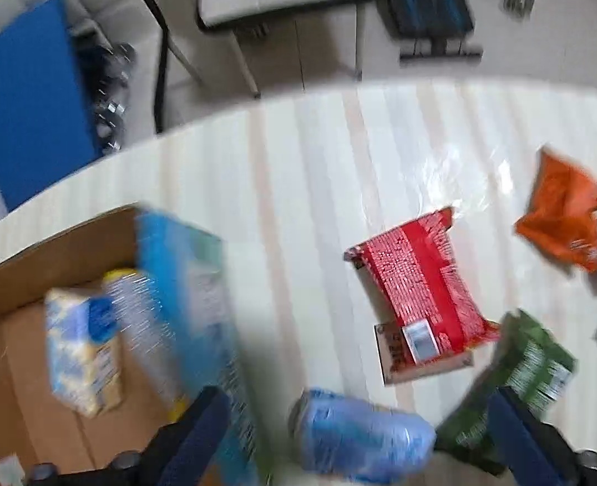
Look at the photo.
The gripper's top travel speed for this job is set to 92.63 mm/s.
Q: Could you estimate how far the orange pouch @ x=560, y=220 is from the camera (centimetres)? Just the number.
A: 21.1
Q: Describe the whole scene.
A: Packets in red, orange, green and blue wrappers lie on a light table with faint stripes. An open box with a few packaged items inside sits on the left, and dark gripper parts show along the bottom edge. Beyond the table there is a pale floor with what look like furniture legs and a blue panel.
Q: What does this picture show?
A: It shows a pale striped table with several colourful wrapped packets on it and an open cardboard box at the left.
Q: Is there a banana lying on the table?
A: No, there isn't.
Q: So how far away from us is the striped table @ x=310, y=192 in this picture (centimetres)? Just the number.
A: 26.5
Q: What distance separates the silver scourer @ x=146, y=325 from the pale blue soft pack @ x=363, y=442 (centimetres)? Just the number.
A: 18.0
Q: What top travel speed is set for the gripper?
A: The top travel speed is set to 92.63 mm/s.
